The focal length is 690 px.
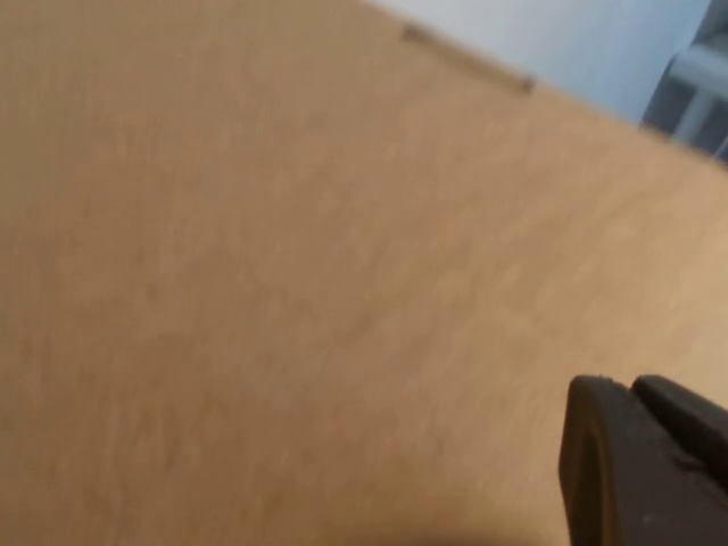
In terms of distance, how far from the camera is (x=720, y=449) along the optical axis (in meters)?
0.087

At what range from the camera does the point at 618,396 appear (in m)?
0.104

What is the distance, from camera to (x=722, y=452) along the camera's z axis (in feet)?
0.284

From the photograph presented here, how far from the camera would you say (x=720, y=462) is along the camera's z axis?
0.278 ft

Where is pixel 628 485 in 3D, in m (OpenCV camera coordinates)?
(0.031, 0.023, 0.078)

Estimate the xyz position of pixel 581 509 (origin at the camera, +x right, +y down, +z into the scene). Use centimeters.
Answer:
(3.4, 3.5, 10.6)

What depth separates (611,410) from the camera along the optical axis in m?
0.098

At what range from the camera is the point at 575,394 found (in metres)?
0.114

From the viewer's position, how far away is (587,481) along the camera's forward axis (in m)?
0.103

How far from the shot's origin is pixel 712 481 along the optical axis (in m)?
0.080

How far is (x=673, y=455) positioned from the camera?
8.6cm
